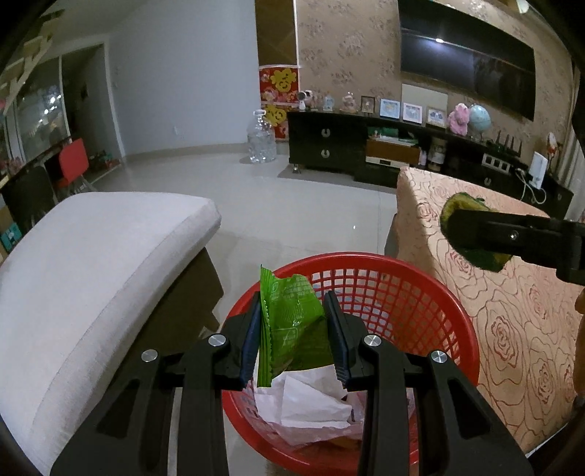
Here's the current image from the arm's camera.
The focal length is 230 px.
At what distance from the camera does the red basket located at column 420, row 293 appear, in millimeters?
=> The z-distance from the camera to the red basket located at column 420, row 293 is 196 mm.
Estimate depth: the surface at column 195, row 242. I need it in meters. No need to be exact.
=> Seen from the camera, the surface at column 195, row 242 lies at a depth of 0.39 m.
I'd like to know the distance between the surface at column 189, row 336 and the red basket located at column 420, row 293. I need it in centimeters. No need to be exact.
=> The 3D distance between the surface at column 189, row 336 and the red basket located at column 420, row 293 comes to 46 cm.
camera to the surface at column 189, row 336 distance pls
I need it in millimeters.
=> Relative to the camera, the surface at column 189, row 336 sits at a depth of 442 mm.
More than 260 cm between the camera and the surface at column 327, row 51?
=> No.
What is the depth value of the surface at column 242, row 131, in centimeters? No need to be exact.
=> From the lens, the surface at column 242, row 131 is about 188 cm away.
